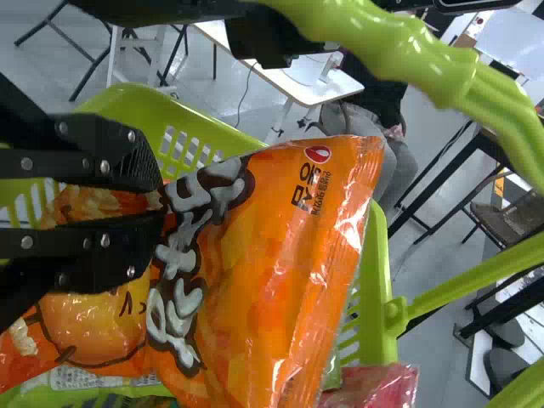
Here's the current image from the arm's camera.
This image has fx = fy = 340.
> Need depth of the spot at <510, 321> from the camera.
191.4 centimetres
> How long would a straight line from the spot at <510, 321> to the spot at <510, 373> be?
38.8 centimetres
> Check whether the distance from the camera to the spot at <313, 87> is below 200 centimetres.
yes
